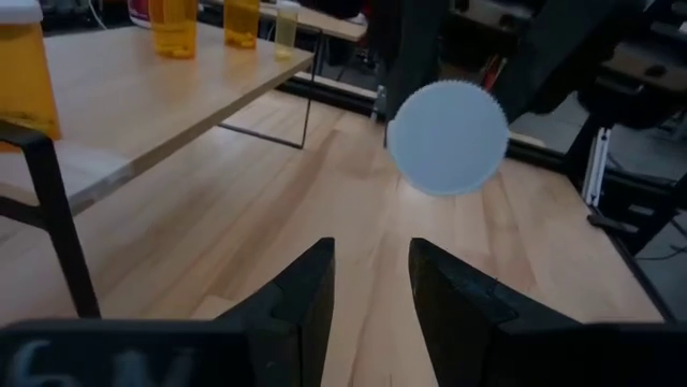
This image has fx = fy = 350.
**Move the jaws to point at the orange vial @ (x=170, y=47): how far each way (meters)? Answer in a sentence.**
In the plane at right angles to the fingers, the tool must move to align with the orange vial @ (x=170, y=47) by 0.183 m to the left and 0.078 m up.

**Along the gripper's forward direction, how far do the fingertips have left to the orange vial @ (x=170, y=47) (meters)? Answer in a sentence.**
In the gripper's forward direction, the gap from the tips to the orange vial @ (x=170, y=47) measures 0.269 m.

